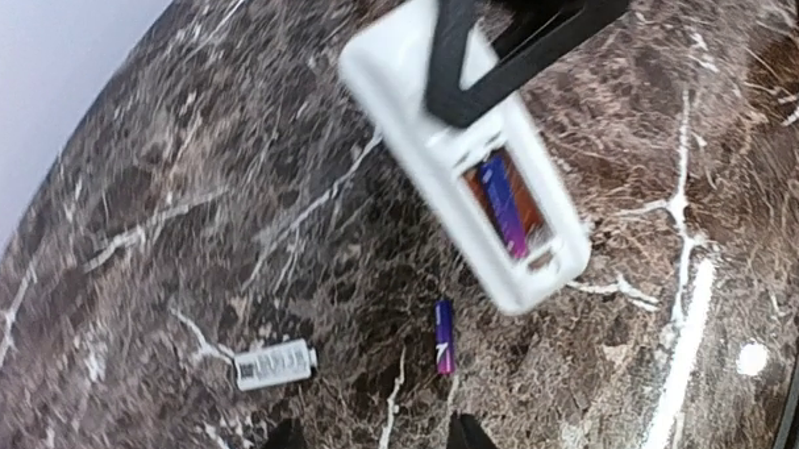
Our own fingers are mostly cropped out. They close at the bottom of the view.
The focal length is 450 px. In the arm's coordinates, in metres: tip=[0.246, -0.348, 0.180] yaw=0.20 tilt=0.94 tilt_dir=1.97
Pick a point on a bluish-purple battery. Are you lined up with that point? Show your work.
Bluish-purple battery: at (444, 307)
Where the gripper would land if lowered vertically: (452, 424)
Offset right in the picture ≈ 0.000 m
Offset up in the picture ≈ 0.068 m
Picture right, in the arm's axes = (cos(yaw), sin(yaw)) = (cos(0.20), sin(0.20)) = (0.980, 0.199)
Picture up, in the arm's axes = (-sin(yaw), cos(yaw)) = (-0.199, 0.980)
Move = offset right × picture right + offset up × picture up = 0.000 × (0.980, 0.199) + 0.068 × (-0.199, 0.980) = (-0.014, 0.067) m
New position = tip + move = (0.246, -0.348) + (-0.014, 0.067) = (0.232, -0.281) m
Length of the move = √((-0.014)² + 0.067²) = 0.068 m
Lined up (within 0.02 m)? 0.068 ≥ 0.02, so no
